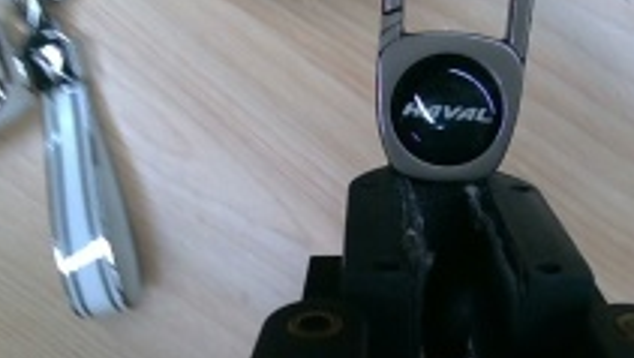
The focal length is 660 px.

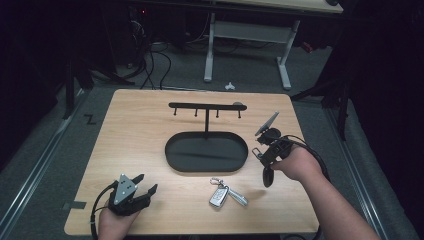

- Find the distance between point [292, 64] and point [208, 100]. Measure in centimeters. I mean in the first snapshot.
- 3.0cm
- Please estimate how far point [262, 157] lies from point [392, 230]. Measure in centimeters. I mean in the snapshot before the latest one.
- 13.3cm
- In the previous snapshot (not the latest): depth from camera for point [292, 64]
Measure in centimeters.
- 21.3cm
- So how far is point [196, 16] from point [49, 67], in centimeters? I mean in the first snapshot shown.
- 4.8cm
